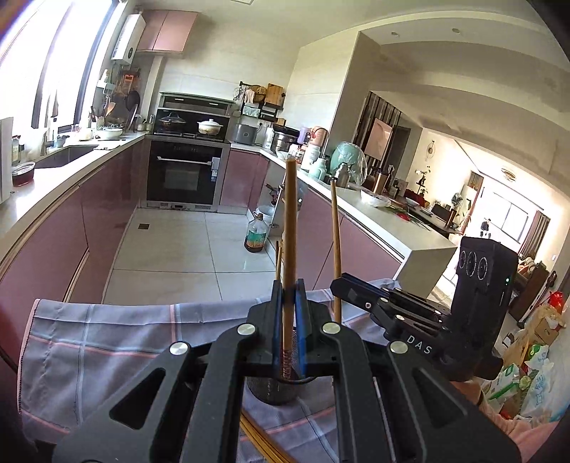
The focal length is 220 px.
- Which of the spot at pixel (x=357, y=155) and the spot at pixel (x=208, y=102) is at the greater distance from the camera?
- the spot at pixel (x=208, y=102)
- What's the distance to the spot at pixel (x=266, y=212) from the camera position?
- approx. 2.02 metres
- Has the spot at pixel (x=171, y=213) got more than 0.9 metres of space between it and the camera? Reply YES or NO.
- YES
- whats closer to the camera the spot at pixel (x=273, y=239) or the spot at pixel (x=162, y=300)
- the spot at pixel (x=162, y=300)
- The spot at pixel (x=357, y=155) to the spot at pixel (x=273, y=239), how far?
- approx. 1.01 metres
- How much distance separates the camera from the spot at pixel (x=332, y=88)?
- approx. 1.63 metres
